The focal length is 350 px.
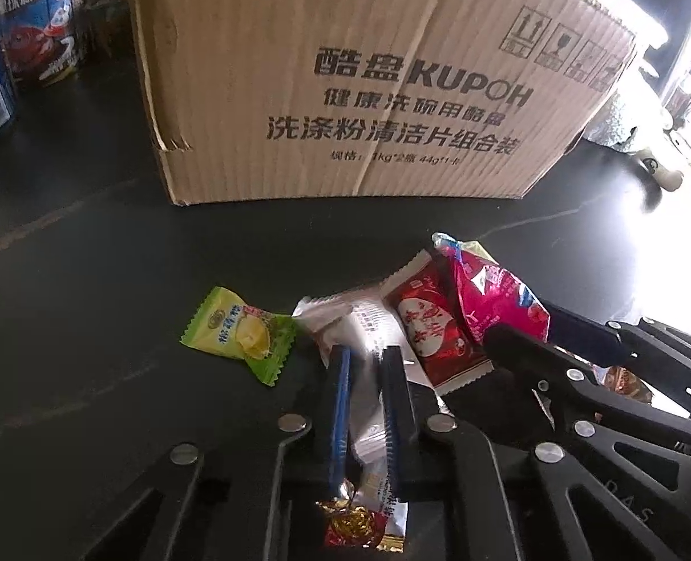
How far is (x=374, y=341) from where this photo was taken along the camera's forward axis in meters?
0.119

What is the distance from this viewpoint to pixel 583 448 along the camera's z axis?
74 mm

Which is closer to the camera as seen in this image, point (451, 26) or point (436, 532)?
point (451, 26)

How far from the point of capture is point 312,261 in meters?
0.173

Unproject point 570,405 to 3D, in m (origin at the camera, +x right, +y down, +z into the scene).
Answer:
(0.074, 0.043, 0.094)

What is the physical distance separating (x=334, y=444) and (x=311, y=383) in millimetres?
73

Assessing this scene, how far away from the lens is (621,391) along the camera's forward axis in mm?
131

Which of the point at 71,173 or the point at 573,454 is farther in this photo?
the point at 71,173

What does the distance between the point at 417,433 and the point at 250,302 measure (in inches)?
4.07

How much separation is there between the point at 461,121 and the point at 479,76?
2.8 centimetres

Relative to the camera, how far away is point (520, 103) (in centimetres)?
13.8

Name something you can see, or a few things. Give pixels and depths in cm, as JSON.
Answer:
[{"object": "pink packet", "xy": [489, 291], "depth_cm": 13.8}, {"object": "red packet", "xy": [427, 331], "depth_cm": 14.7}, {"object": "cardboard box", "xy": [370, 69], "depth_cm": 11.5}, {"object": "white packet", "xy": [335, 325], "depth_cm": 12.3}, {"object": "gold-and-red candy", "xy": [361, 531], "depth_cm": 11.0}, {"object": "green candy", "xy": [241, 334], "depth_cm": 13.8}]

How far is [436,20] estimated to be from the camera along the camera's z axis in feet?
0.316

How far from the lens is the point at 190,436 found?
12.4cm

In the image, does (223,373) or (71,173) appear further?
(71,173)

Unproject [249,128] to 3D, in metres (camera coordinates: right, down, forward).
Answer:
(-0.041, -0.063, 0.133)

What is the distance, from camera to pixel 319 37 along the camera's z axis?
0.099 m

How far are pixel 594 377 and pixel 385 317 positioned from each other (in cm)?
8.5
